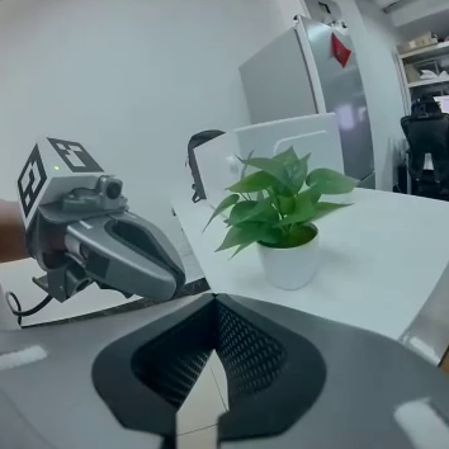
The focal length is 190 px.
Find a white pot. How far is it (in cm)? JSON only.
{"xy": [289, 268], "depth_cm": 25.4}
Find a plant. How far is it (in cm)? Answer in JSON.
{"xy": [273, 211], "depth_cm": 23.8}
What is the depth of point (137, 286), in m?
0.136
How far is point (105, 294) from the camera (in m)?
1.205
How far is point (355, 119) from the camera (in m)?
0.847
